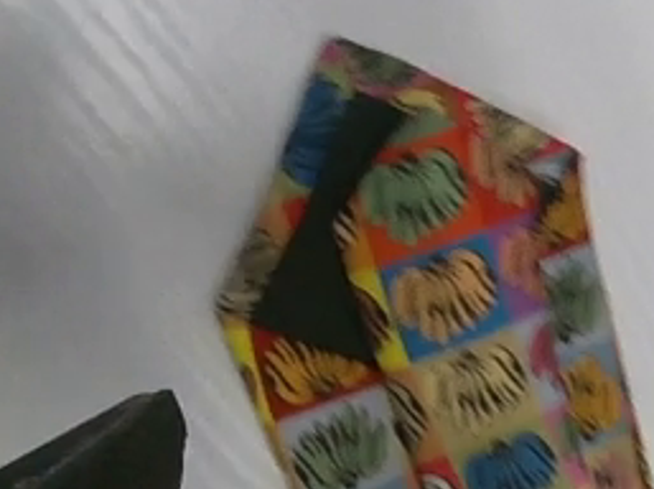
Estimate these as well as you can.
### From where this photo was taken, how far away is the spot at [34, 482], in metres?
Looks like 0.110 m.

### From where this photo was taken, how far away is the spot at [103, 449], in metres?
Looks like 0.123 m.

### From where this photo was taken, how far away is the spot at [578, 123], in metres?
Looks like 0.202 m.

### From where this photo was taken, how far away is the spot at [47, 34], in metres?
Looks like 0.170 m.

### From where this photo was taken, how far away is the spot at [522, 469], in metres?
Looks like 0.196 m.

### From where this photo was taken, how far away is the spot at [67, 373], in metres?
Looks like 0.179 m.

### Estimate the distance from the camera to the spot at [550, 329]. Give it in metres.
Looks like 0.191 m.

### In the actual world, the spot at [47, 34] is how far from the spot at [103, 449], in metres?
They're about 0.077 m apart.

